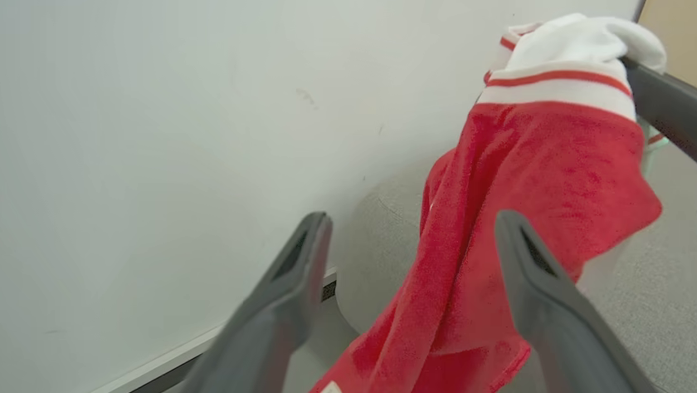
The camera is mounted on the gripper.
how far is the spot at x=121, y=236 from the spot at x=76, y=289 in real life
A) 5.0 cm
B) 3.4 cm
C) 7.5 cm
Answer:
C)
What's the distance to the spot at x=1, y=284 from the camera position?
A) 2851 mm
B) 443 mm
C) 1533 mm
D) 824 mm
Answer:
B)
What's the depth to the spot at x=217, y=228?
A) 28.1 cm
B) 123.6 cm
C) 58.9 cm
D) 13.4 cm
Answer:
C)
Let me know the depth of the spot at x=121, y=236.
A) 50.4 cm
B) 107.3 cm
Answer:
A)
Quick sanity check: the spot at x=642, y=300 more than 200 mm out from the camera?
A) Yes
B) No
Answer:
A)
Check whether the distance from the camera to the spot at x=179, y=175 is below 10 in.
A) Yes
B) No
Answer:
B)
